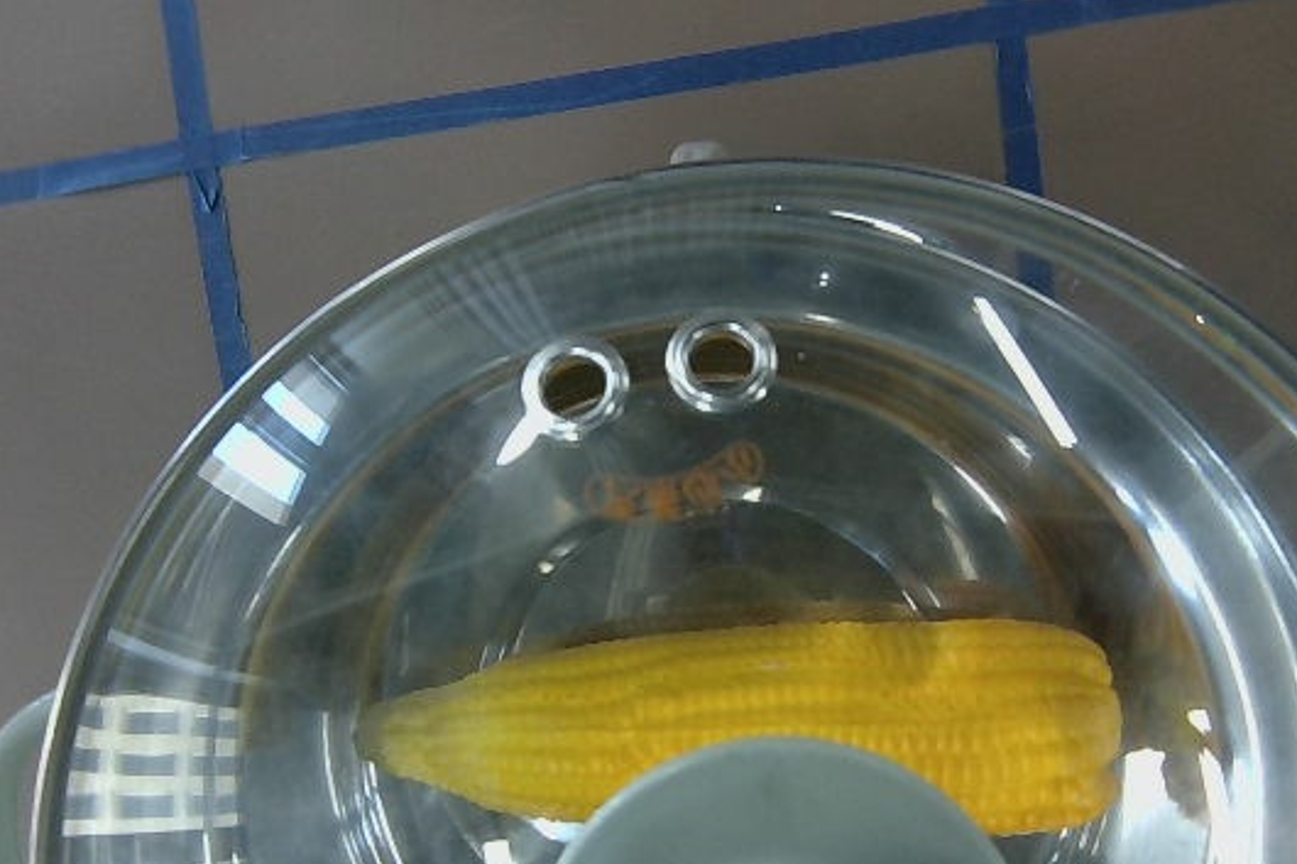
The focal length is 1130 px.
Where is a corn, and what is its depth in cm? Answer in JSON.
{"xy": [994, 706], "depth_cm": 24.8}
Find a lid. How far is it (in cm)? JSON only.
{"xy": [691, 392], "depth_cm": 23.9}
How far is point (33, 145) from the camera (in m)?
0.339
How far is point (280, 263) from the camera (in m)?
0.340
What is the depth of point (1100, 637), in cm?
25.2
